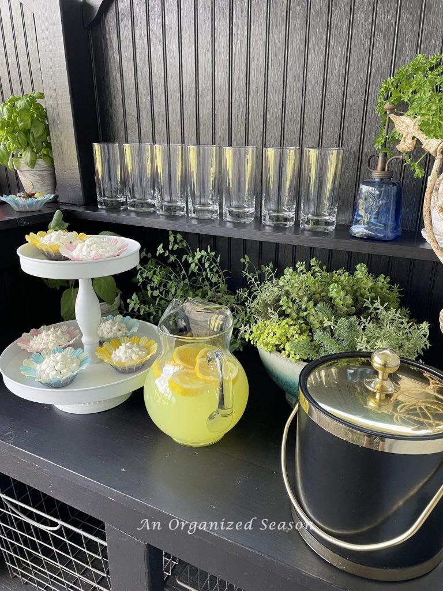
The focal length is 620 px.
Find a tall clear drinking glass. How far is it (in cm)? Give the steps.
Position in the image: (320, 188)
Endpoints: (316, 231), (323, 148)
Size in the image = √((323 - 316)² + (231 - 148)²) = 83 px
True size ≈ 14.6 cm
Depth = focal length · true size / size in the image = 620 · 14.6 / 83 = 109.1 cm
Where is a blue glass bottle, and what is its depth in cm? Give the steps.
Position in the image: (378, 206)
Endpoints: (373, 239), (384, 154)
Size in the image = √((384 - 373)² + (239 - 154)²) = 86 px
True size ≈ 14.0 cm
Depth = focal length · true size / size in the image = 620 · 14.0 / 86 = 100.9 cm
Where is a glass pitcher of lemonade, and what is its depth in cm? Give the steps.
Position in the image: (195, 374)
Endpoints: (195, 299), (195, 445)
Size in the image = 445 - 299 = 146 px
True size ≈ 22.9 cm
Depth = focal length · true size / size in the image = 620 · 22.9 / 146 = 97.2 cm
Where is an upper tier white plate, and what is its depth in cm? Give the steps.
Position in the image: (77, 268)
Endpoints: (21, 265), (139, 261)
Size in the image = √((139 - 21)² + (265 - 261)²) = 118 px
True size ≈ 19.4 cm
Depth = focal length · true size / size in the image = 620 · 19.4 / 118 = 101.9 cm
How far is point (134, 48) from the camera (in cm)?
124.3
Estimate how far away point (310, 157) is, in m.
1.075
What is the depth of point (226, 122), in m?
1.203
